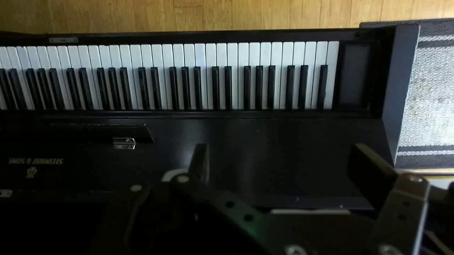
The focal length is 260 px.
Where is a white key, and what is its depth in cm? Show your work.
Position in the image: (322, 44)
Opposite edges: (315, 108), (322, 41)
Size in pixels = sqrt((322 - 315)^2 + (108 - 41)^2) = 67 px
Real size: about 14.3 cm
Depth = focal length * real size / size in pixels = 260 * 14.3 / 67 = 55.5 cm
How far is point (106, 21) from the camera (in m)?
1.252
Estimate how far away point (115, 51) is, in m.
0.573
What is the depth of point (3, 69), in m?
0.597
